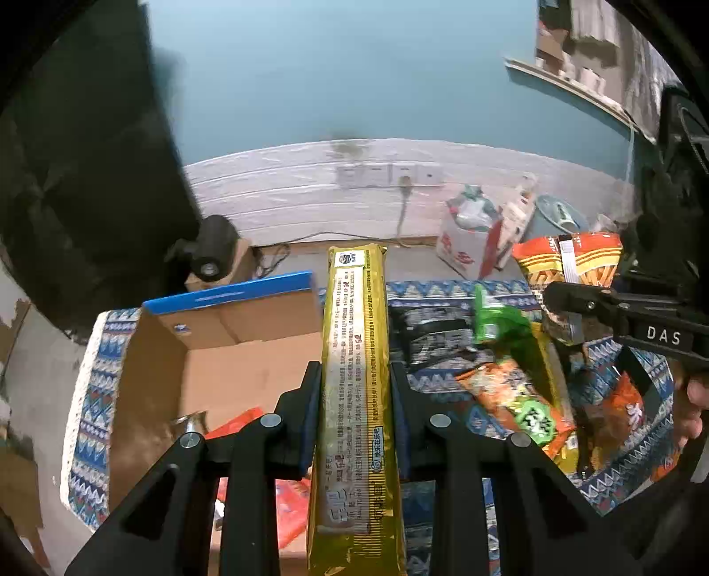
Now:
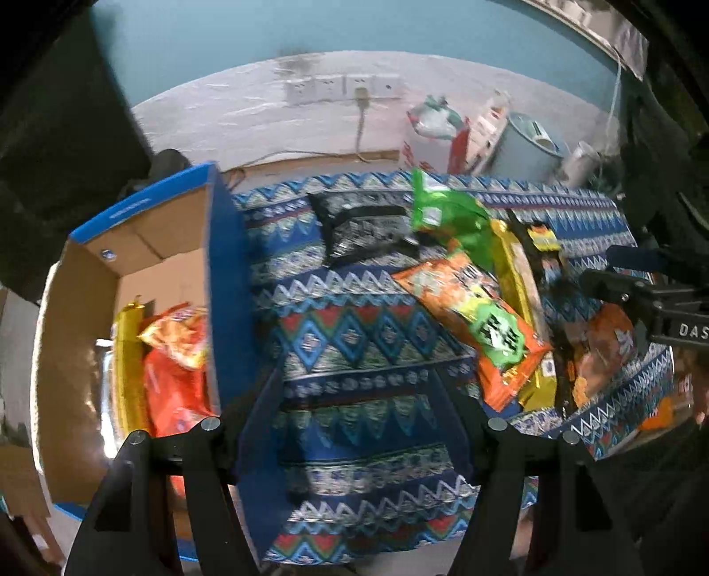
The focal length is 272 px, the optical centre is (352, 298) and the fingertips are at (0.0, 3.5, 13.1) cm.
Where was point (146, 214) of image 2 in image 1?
[235, 304]
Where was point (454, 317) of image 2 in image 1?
[504, 410]
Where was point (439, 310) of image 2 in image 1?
[492, 406]
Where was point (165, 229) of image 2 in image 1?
[250, 318]
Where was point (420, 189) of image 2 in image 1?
[480, 307]
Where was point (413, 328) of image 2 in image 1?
[470, 419]
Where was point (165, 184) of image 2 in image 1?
[260, 283]
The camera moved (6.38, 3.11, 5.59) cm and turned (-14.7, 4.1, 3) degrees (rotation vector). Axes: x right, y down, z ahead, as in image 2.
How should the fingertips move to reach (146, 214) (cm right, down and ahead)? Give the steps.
Match in image 1: (235, 304)
Lens distortion: too large to triangulate
Depth by eye ~ 21.7 cm
Right of the camera ~ -22.0 cm
Down from the camera ~ -9.0 cm
Offset = (right, down, depth) - fingertips = (-22.0, -9.0, 21.7) - (0.0, 3.5, 13.1) = (-22.0, -12.5, 8.6) cm
Would closing now pinch that exact spot? no
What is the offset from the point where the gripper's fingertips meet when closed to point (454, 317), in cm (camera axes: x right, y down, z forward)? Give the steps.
Match in image 1: (504, 410)
Lens distortion: too large to triangulate
Depth by eye ~ 22.8 cm
Right of the camera ~ 9.0 cm
Down from the camera ~ 1.6 cm
Offset = (right, down, depth) - fingertips = (9.0, 1.6, 22.8) - (0.0, 3.5, 13.1) = (9.0, -1.9, 9.7) cm
Would closing now pinch that exact spot? no
